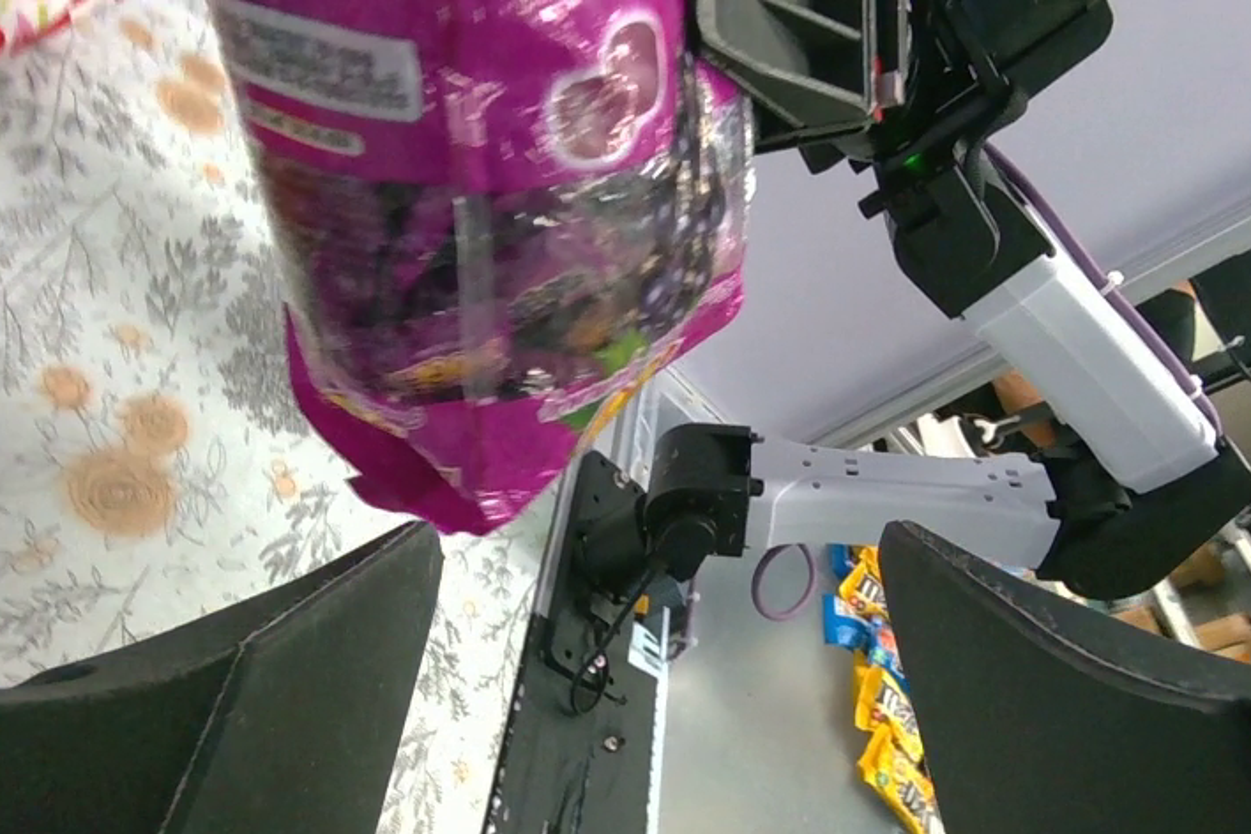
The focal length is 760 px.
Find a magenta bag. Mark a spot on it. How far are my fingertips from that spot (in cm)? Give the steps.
Where the fingertips would meet: pixel (662, 528), depth ≈ 14.9 cm
Magenta bag: pixel (500, 142), depth ≈ 13.6 cm
Ahead = object depth - fingertip depth = 13.6 - 14.9 = -1.3 cm
Right of the fingertips ≈ -2.9 cm
Down from the fingertips ≈ -7.1 cm
Total distance = √(ahead² + right² + down²) = √((-1.3)² + (-2.9)² + (-7.1)²) = 7.8 cm
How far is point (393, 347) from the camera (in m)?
0.162
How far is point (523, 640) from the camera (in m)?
0.488
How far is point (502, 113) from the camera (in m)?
0.134
